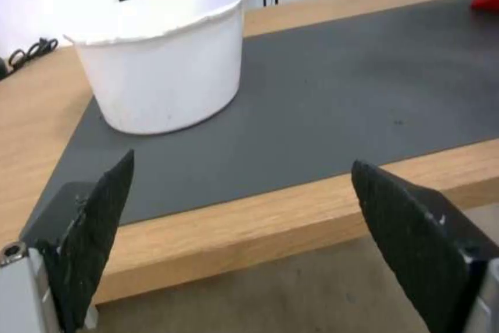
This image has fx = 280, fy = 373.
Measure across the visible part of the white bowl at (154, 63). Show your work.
Physical size ≈ 17.6 cm
Edge pixels: (88, 78), (241, 45)
Apparent size = √((241 − 88)² + (78 − 45)²) = 157 px
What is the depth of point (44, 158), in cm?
32.6
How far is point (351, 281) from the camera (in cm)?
111.1
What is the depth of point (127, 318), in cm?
112.1
